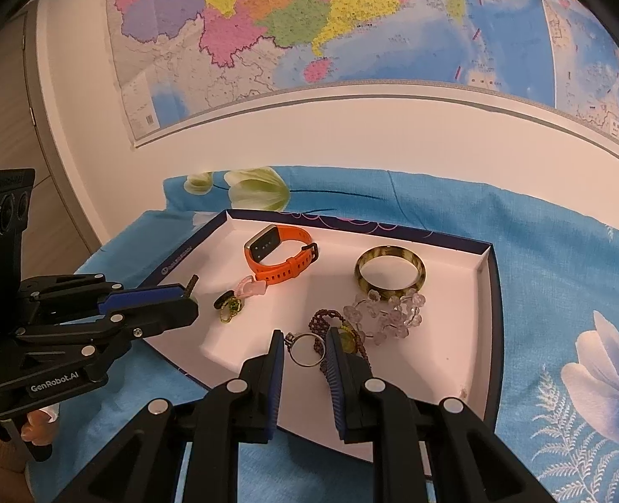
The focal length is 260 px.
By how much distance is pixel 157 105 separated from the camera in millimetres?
390

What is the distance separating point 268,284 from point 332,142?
0.199 meters

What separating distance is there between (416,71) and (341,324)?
0.264 m

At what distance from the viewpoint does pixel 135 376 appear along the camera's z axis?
165mm

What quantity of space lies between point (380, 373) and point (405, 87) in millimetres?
276

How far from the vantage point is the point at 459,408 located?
5.9 cm

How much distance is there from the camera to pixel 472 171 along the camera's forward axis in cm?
24.3

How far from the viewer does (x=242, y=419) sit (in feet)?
0.206

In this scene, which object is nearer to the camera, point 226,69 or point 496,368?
point 496,368

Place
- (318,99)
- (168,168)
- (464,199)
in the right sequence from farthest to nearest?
1. (168,168)
2. (318,99)
3. (464,199)

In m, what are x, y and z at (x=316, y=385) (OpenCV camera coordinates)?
(0.005, 0.085, 0.148)

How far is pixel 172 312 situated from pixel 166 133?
0.458 m

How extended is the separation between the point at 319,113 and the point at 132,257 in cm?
33.0

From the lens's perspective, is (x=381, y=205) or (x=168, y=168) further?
(x=168, y=168)

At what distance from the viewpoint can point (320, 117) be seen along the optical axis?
29.5cm

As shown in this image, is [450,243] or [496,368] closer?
[496,368]

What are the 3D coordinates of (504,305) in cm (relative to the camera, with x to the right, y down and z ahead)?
(16.1, 4.0, 16.5)

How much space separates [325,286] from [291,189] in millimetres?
183

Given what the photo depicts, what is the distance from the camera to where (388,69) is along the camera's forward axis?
221mm

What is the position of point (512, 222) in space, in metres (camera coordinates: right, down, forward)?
(0.227, -0.038, 0.222)

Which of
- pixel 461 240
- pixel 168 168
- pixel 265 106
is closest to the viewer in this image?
pixel 461 240

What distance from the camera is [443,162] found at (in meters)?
0.256

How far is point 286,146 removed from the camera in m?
0.342
